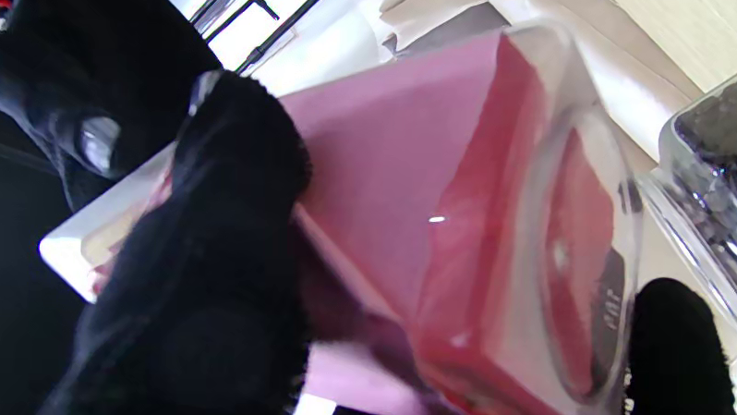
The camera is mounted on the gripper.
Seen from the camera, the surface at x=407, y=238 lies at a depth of 7.6 centimetres.
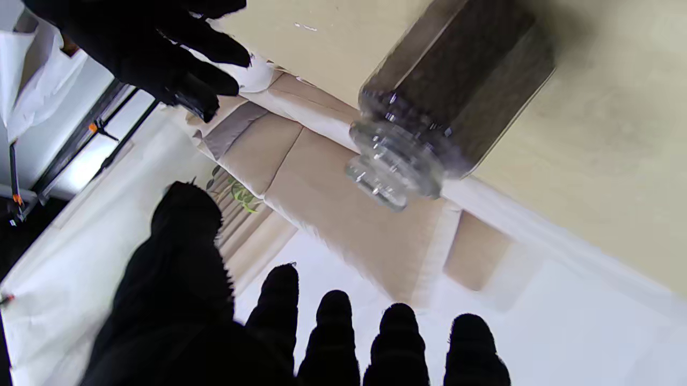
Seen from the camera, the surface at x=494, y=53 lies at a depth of 19.9 centimetres.
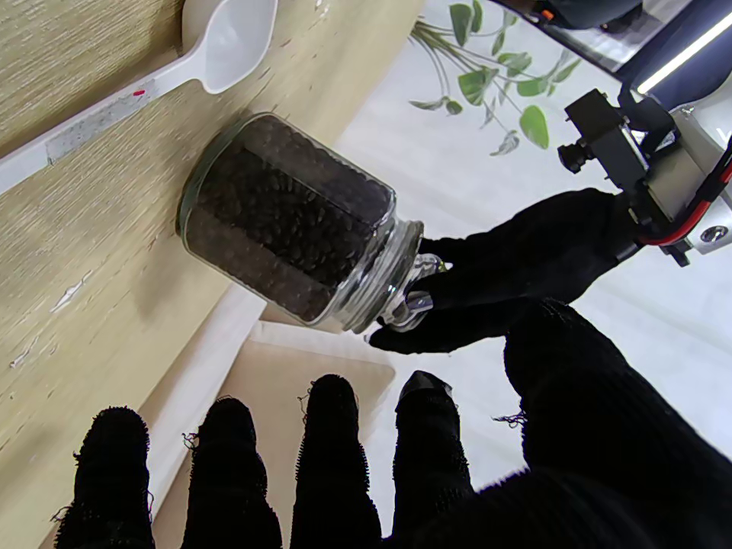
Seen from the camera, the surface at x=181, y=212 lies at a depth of 26.0 centimetres.
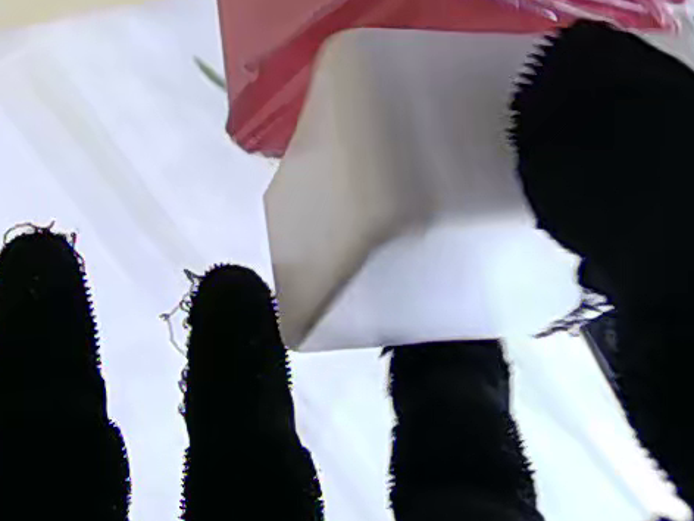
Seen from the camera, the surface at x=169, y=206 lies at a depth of 76.9 centimetres.
